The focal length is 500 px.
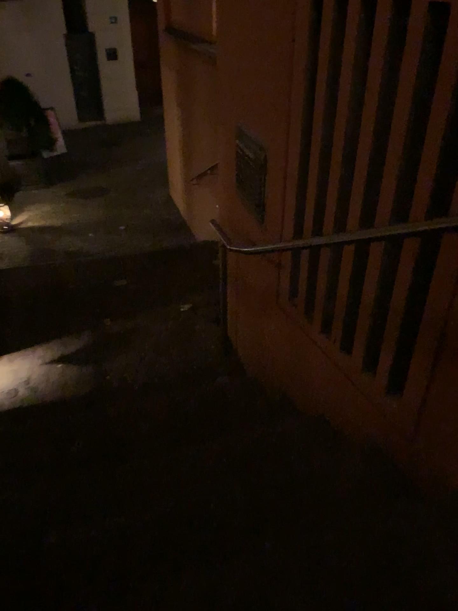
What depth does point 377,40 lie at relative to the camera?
4.66 feet

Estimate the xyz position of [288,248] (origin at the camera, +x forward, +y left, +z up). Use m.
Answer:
(2.06, -0.25, 0.21)

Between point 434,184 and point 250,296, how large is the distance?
141cm

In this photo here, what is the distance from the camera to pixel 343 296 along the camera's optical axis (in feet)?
5.99

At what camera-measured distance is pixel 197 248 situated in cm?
489

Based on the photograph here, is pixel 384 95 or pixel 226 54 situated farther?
pixel 226 54

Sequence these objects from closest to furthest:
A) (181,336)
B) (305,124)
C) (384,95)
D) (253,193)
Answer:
(384,95)
(305,124)
(253,193)
(181,336)

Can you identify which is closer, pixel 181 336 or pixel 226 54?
pixel 226 54

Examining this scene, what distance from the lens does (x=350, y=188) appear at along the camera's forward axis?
1653 mm

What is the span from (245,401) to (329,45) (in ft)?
5.30

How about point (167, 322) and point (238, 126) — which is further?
point (167, 322)

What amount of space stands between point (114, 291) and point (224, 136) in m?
1.87

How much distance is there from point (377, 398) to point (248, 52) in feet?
5.15

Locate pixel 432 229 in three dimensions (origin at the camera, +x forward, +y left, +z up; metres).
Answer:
(1.32, -0.53, 0.18)

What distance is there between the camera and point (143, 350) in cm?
338

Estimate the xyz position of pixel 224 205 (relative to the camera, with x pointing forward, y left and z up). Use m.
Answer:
(2.81, 0.02, 0.52)

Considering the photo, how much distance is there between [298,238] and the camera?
1.97 metres

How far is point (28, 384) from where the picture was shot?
3088 millimetres

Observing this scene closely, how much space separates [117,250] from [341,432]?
3299mm

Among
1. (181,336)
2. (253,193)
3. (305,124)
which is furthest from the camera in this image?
(181,336)

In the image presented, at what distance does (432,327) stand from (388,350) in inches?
10.6

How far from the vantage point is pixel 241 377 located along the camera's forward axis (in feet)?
9.70

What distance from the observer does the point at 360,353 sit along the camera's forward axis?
5.87 ft
